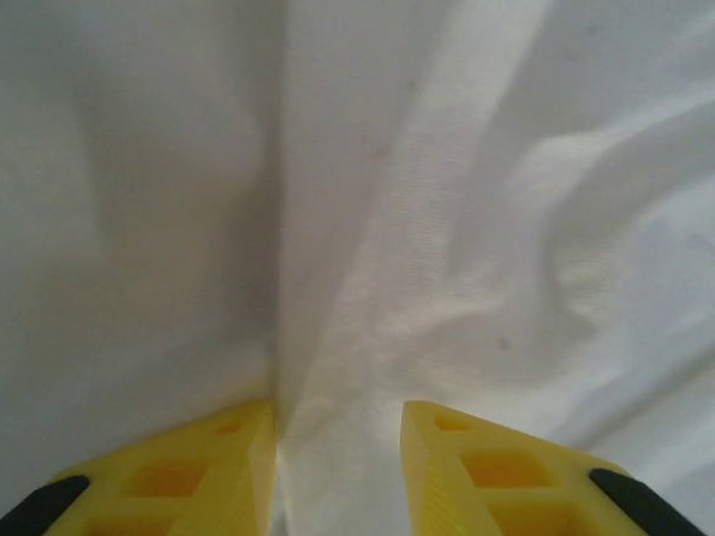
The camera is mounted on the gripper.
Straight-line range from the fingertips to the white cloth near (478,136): 66 mm.
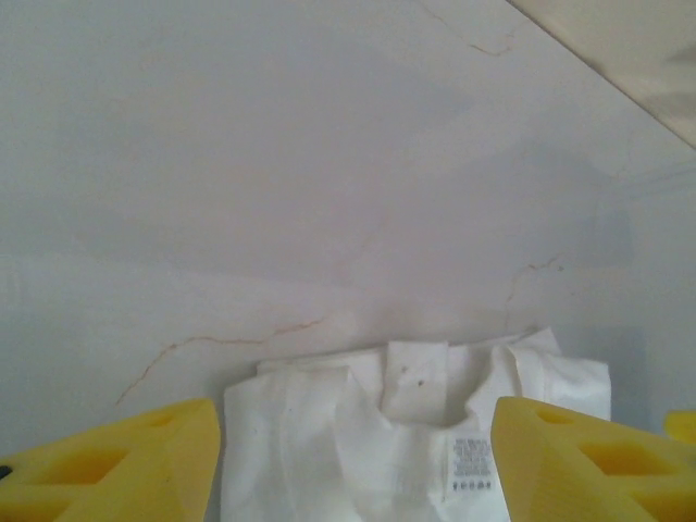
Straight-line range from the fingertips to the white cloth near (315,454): 83 mm.
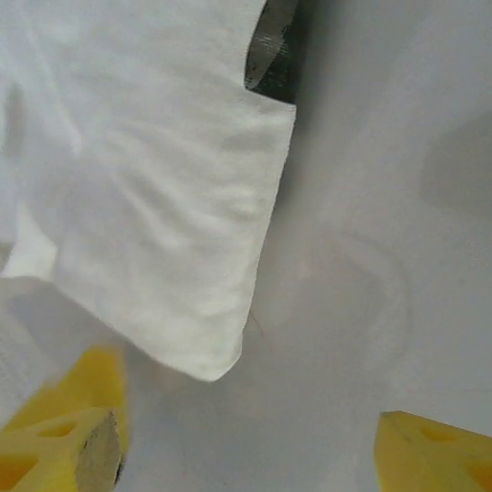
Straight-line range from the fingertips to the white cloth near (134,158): 88 mm.
